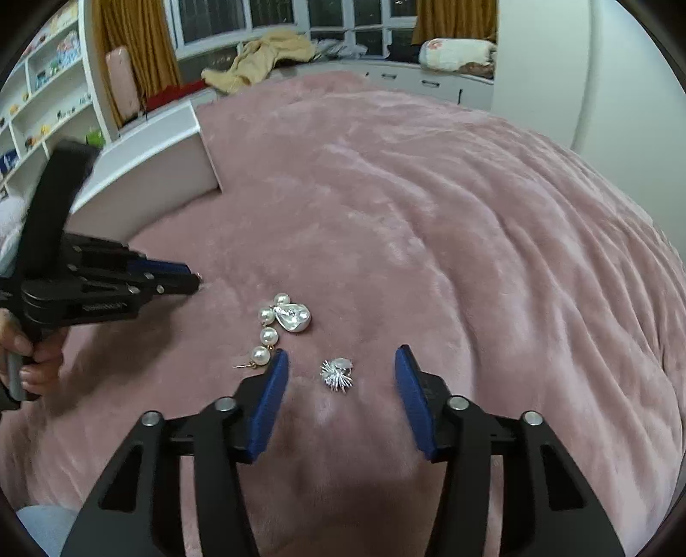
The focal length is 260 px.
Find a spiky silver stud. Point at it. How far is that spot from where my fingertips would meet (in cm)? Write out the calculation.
Where the fingertips would meet: pixel (345, 357), depth ≈ 12.9 cm
Spiky silver stud: pixel (337, 374), depth ≈ 14.1 cm
Forward = object depth − fingertip depth = 14.1 − 12.9 = 1.2 cm
Right of the fingertips ≈ -0.5 cm
Down from the fingertips ≈ 1.3 cm
Straight-line distance = √(forward² + right² + down²) = √(1.2² + (-0.5)² + 1.3²) = 1.8 cm
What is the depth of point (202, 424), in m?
0.062
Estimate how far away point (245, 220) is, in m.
0.245
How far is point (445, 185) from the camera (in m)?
0.248
